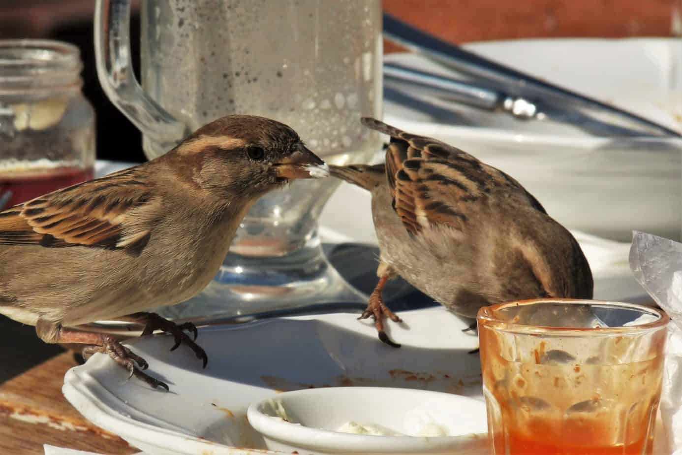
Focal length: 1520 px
Prompt: How far is it from pixel (119, 84) over to the house sparrow @ (461, 230)? Answer in inches. No need to be exact.
Response: 4 inches

Prompt: Give me the depth of the house sparrow @ (461, 230).
[A] 18 inches [B] 12 inches [C] 8 inches
Response: [A] 18 inches

Prompt: Pixel (253, 42) is how far from the camera?
[A] 39 inches [B] 4 inches [C] 9 inches [D] 18 inches
Response: [D] 18 inches

Prompt: What's the distance between pixel (43, 356) and pixel (411, 145)?
[A] 3 inches [B] 5 inches
Response: [B] 5 inches

